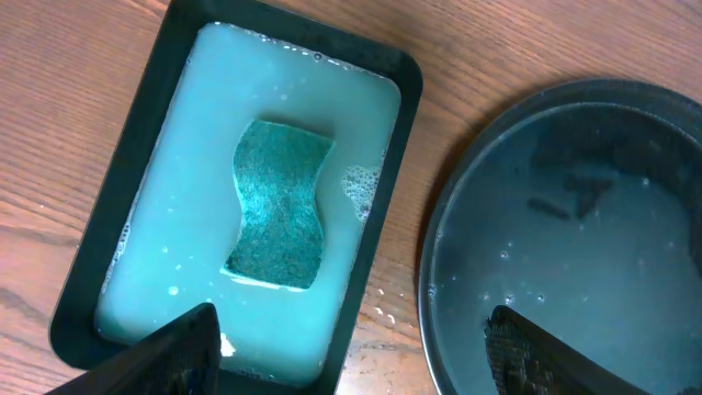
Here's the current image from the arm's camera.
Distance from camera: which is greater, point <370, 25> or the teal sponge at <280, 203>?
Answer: Point <370, 25>
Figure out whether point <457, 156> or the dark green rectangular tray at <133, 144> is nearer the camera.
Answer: The dark green rectangular tray at <133, 144>
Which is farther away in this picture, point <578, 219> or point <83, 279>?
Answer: Point <578, 219>
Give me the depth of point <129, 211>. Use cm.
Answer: Around 26.3 cm
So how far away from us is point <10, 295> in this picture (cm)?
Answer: Around 25.4 cm
